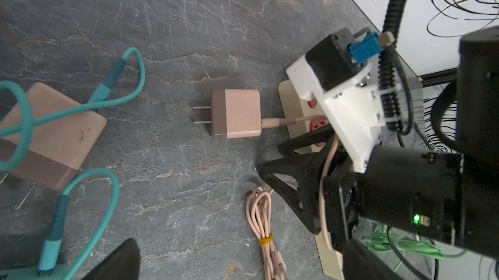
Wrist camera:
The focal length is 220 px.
To be level with the beige power strip, the gripper must still advance 7.2 inches.
The beige power strip lies to the gripper's right.
